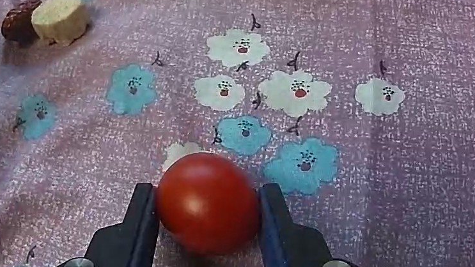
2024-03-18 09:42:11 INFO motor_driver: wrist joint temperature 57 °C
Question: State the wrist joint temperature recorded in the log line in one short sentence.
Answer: The wrist joint temperature was 57 °C.

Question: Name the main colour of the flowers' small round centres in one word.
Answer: Red

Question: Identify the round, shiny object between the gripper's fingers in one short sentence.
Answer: It is a tomato.

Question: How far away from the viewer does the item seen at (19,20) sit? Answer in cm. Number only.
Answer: 18.9

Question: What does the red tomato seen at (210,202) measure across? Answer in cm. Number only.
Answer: 3.2

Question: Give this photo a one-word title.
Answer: Grasp

